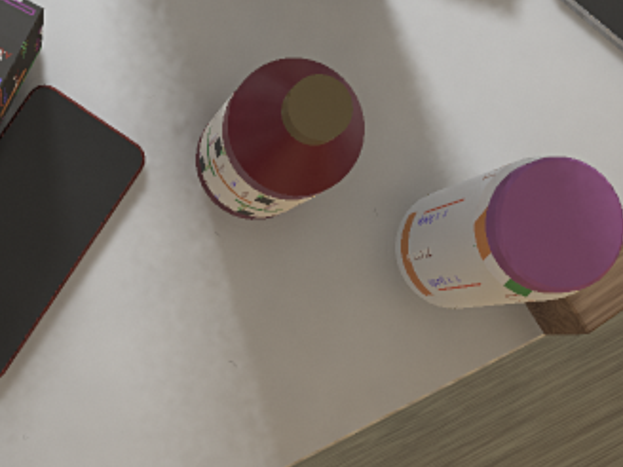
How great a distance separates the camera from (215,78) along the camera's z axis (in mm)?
679

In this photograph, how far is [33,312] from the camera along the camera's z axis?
0.633 m

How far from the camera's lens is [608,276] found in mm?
664

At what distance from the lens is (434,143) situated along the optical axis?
70.7cm

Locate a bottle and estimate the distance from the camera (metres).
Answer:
(280,139), 0.550 metres

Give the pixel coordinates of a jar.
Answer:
(511,234)
